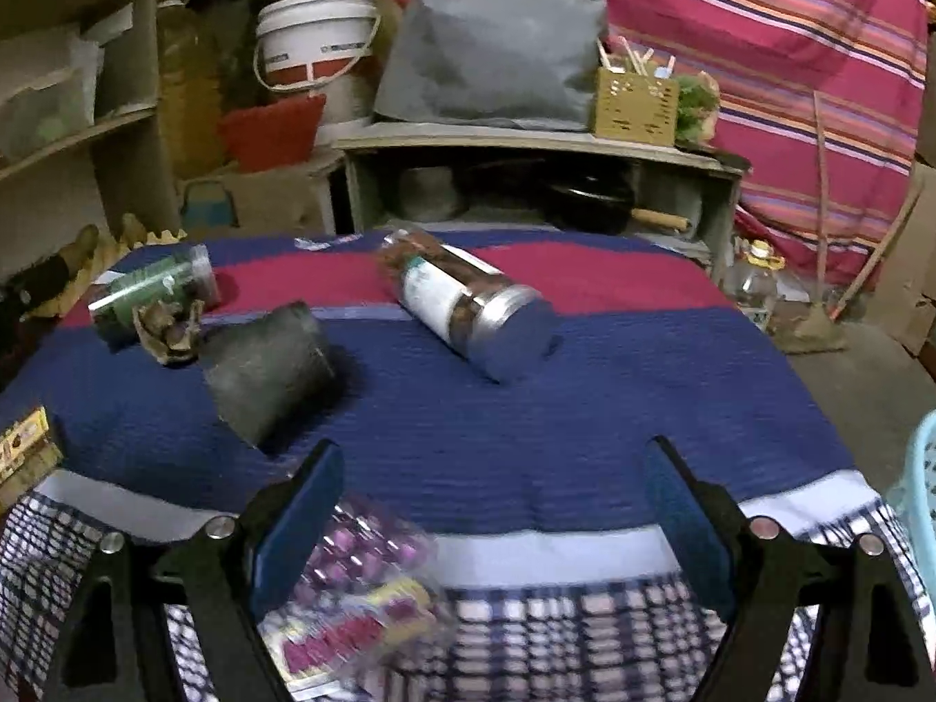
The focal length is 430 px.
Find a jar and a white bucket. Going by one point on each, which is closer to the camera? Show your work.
Jar: pixel (494, 320), depth ≈ 23.1 cm
White bucket: pixel (314, 36), depth ≈ 71.1 cm
Depths: 23.1 < 71.1
Closer to the camera: jar
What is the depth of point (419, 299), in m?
0.278
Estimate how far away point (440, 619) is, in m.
0.132
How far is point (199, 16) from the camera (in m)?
0.602
